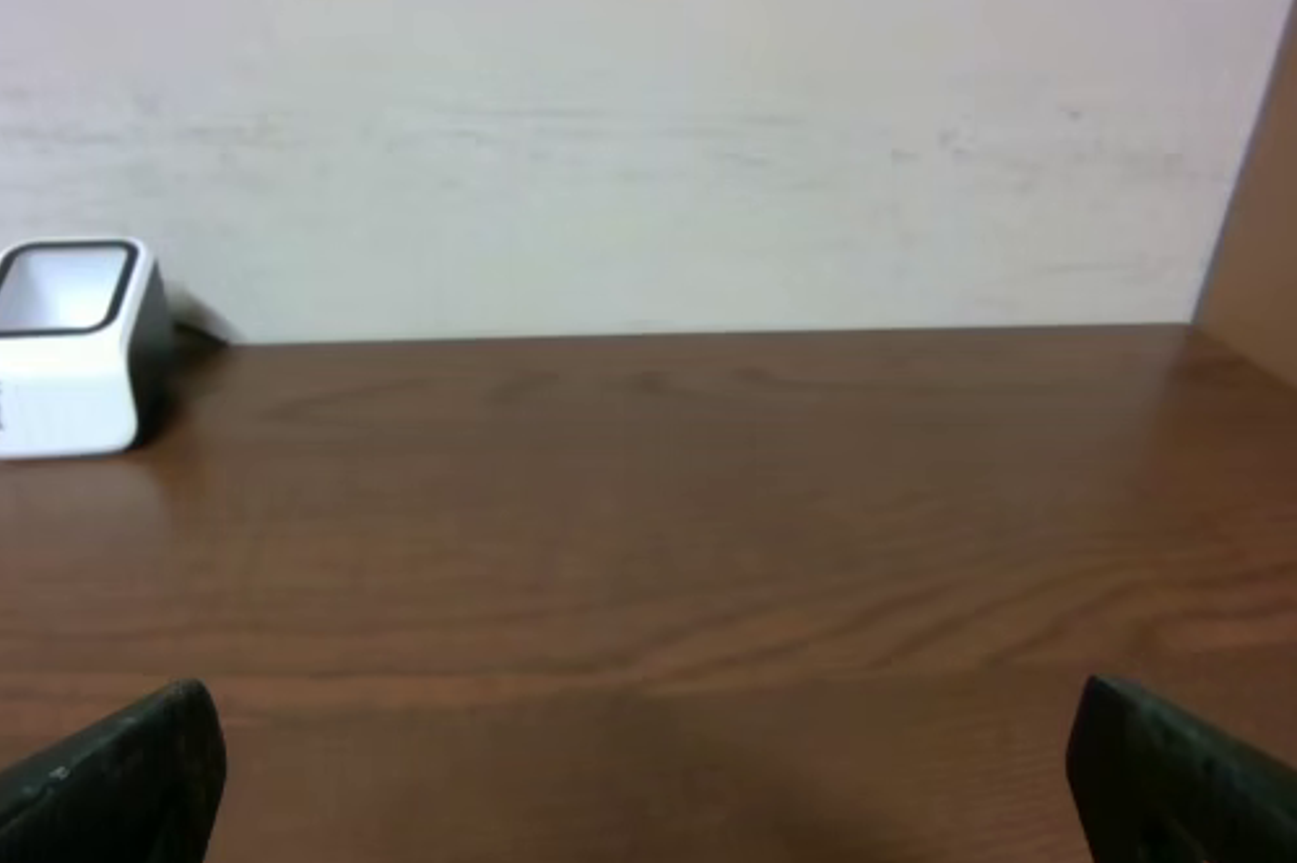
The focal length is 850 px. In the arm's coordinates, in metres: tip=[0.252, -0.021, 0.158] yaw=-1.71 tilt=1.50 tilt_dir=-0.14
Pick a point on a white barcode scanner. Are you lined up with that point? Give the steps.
White barcode scanner: pixel (55, 349)
Going straight down, the gripper lands: below the picture
Gap right in the picture ≈ -0.290 m
Gap up in the picture ≈ 0.321 m
Picture right, in the arm's axes = (cos(yaw), sin(yaw)) = (cos(-1.71), sin(-1.71)) = (-0.139, -0.990)
Picture up, in the arm's axes = (-sin(yaw), cos(yaw)) = (0.990, -0.139)
Move = gap right × picture right + gap up × picture up = -0.290 × (-0.139, -0.990) + 0.321 × (0.990, -0.139) = (0.358, 0.242) m
Goal = tip + move = (0.252, -0.021) + (0.358, 0.242) = (0.610, 0.221) m
Length of the move = √(0.358² + 0.242²) = 0.432 m
Lined up (within 0.02 m)? 0.432 ≥ 0.02, so no
